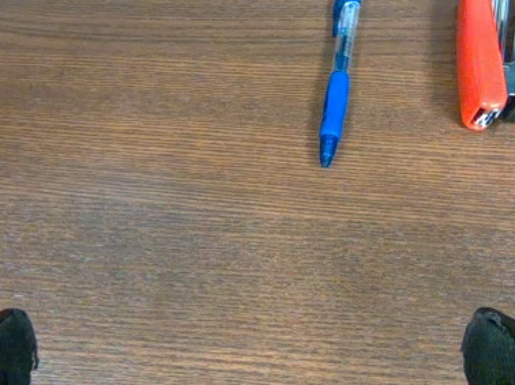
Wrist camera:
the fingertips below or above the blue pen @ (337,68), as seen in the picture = below
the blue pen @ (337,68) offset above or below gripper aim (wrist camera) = 1.6cm up
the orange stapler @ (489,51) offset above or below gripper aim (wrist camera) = 2.9cm up
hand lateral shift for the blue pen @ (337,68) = 4.6cm to the right
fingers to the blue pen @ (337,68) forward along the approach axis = 17.6cm
